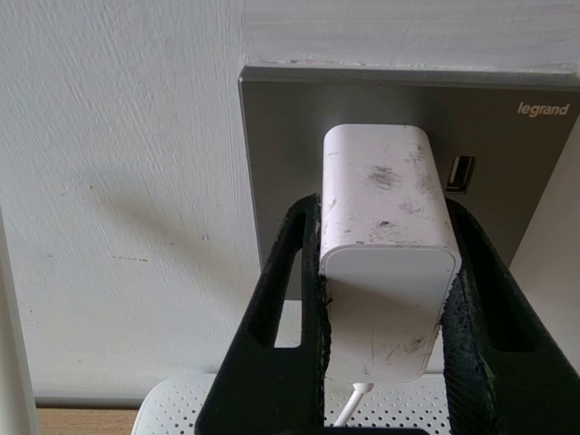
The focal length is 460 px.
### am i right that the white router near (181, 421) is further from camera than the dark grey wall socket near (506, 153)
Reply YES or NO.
YES

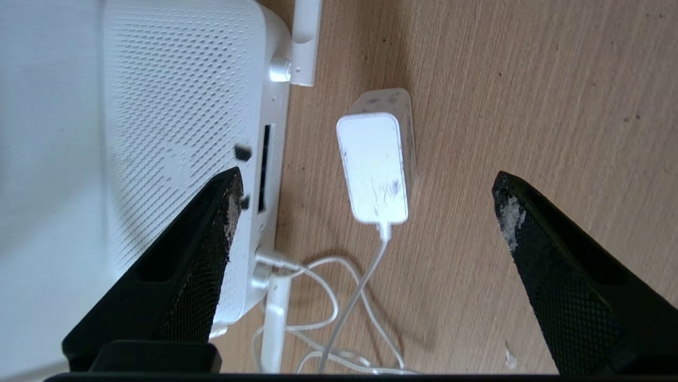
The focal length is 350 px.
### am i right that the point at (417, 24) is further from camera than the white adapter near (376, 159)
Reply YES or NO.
YES

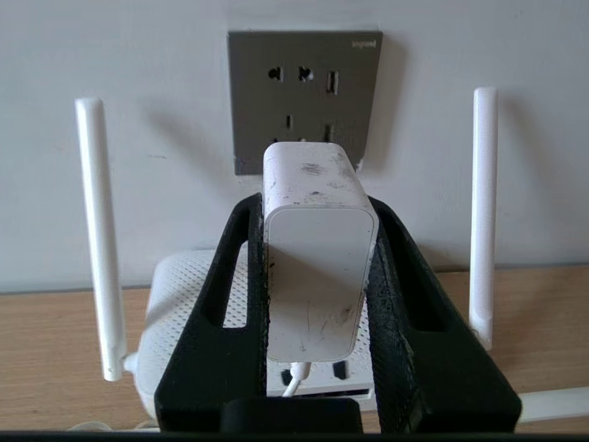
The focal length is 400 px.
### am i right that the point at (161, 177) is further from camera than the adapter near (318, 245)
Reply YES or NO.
YES

